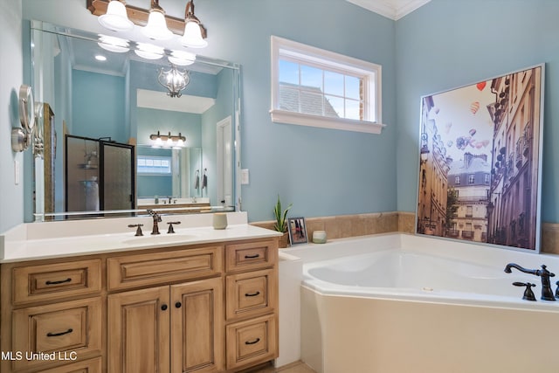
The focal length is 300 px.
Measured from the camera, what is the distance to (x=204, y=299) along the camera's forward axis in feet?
5.33

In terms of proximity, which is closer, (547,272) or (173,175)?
(547,272)

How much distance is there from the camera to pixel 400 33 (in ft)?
10.4

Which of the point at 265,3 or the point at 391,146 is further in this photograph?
the point at 391,146

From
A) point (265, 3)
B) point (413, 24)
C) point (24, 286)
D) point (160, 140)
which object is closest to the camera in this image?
point (24, 286)

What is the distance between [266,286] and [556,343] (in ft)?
4.59

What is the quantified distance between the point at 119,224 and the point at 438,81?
295 cm

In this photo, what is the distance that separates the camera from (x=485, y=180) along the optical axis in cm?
240

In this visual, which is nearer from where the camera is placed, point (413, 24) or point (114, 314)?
point (114, 314)

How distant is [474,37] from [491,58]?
0.25 m

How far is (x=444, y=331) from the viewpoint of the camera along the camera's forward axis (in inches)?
59.6

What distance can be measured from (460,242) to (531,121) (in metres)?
1.06

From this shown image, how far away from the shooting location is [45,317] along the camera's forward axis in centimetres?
126

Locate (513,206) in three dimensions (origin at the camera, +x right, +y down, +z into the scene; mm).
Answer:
(1744, 150, 2221)

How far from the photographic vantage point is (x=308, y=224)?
2.65 metres

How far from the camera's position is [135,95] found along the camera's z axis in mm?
1981

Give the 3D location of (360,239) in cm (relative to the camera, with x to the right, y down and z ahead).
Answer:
(76, 50, 279)

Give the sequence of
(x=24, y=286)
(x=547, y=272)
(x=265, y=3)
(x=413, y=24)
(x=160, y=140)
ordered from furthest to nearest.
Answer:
1. (x=413, y=24)
2. (x=265, y=3)
3. (x=160, y=140)
4. (x=547, y=272)
5. (x=24, y=286)

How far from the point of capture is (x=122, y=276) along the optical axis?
1.42 metres

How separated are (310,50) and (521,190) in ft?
6.58

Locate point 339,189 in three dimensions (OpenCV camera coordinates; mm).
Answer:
(573, 25, 2852)

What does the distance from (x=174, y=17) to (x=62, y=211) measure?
1481 mm

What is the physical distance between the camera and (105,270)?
139cm
